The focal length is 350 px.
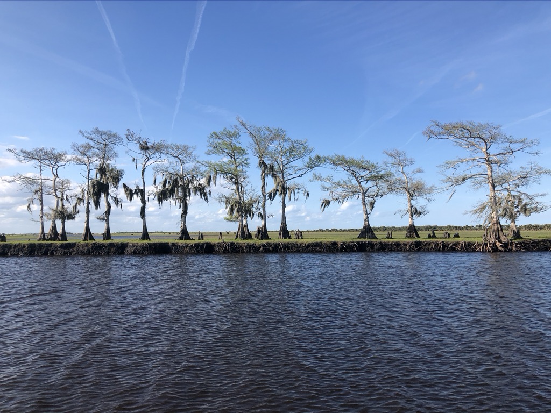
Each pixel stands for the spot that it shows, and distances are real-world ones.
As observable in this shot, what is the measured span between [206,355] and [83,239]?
46.8m

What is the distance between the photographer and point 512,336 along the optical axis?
35.7ft

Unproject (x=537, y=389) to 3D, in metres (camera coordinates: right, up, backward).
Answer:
(5.61, -3.93, -7.50)

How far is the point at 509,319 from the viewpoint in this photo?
1282 cm

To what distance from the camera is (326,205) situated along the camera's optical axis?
52.0 meters

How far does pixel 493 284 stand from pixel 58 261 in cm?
3800

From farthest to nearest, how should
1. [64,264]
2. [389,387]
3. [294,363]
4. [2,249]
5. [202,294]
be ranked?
1. [2,249]
2. [64,264]
3. [202,294]
4. [294,363]
5. [389,387]

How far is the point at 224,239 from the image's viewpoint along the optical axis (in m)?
54.4

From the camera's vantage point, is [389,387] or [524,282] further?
[524,282]

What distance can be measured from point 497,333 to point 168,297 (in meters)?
14.0

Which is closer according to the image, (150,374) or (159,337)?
(150,374)

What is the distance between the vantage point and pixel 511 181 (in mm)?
42469

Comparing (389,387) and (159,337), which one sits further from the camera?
(159,337)

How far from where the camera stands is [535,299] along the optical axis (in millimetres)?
15961

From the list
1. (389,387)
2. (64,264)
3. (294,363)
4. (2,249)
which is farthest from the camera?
(2,249)

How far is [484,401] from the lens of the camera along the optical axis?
7.00 m

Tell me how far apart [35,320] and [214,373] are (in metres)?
8.99

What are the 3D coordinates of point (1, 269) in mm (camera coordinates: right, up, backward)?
(-23303, -5385, -29812)

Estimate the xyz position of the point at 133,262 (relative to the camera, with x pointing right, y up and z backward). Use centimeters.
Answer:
(-1408, -551, -3462)

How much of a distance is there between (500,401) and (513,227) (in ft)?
156

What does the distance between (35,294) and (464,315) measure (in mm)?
20388

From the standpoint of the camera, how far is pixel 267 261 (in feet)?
111

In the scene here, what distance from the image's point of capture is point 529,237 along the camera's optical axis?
45219 mm
